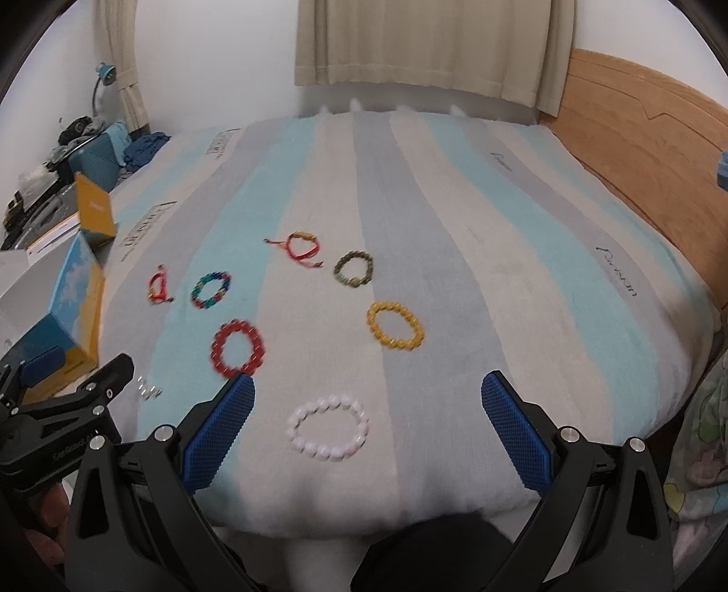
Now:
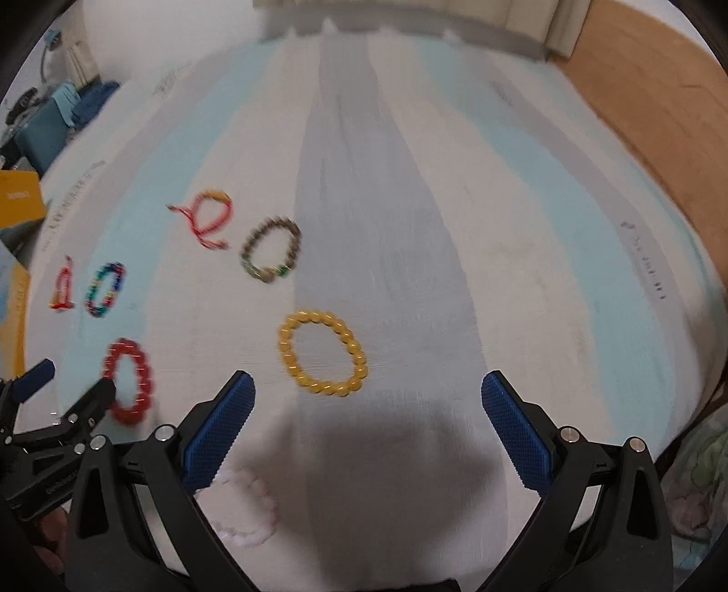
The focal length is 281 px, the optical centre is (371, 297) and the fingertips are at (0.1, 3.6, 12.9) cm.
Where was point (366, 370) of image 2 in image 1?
[423, 334]
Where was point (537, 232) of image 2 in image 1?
[526, 257]
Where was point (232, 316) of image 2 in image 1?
[332, 306]
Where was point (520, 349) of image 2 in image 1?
[519, 324]
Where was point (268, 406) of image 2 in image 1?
[361, 356]
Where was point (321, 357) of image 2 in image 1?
[394, 327]
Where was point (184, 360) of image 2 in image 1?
[295, 333]
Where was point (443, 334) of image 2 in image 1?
[468, 315]
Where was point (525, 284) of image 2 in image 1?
[519, 288]
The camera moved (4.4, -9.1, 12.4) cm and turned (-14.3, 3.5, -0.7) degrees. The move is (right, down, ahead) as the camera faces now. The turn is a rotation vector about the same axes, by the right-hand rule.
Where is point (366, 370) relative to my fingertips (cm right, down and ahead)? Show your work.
In image 1: (423, 334)
Lens distortion: small
Without the rotation = (423, 334) rotated by (14.3, -3.5, 0.7) degrees = (405, 264)
Parallax in y = 264 - 370 = -106 px
Pixels from centre = 264 - 297 = -33 px
Depth = (focal length * move down - pixels from centre * move ahead) / parallax = (281 * (-9.1) - (-33) * 12.4) / (-106) = (-2557.1 - (-409.2)) / (-106) = -2147.9 / (-106) = 20.3 cm
Right of the camera ≈ -0.4 cm
Down from the camera ≈ 5.5 cm
From the fingertips = (right, down, depth) - fingertips = (-0.4, 5.5, 20.3) - (0.1, 3.6, 12.9) = (-0.5, 1.9, 7.4) cm
Would closing now pinch that exact spot? no
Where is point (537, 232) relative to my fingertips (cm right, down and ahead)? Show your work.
In image 1: (526, 257)
Lens distortion: too large to triangulate
Depth by eye ≈ 28.0 cm
Right of the camera ≈ 19.3 cm
Down from the camera ≈ -7.6 cm
From the fingertips = (right, down, depth) - fingertips = (19.3, -7.6, 28.0) - (0.1, 3.6, 12.9) = (19.2, -11.2, 15.1) cm
Would closing now pinch that exact spot? no
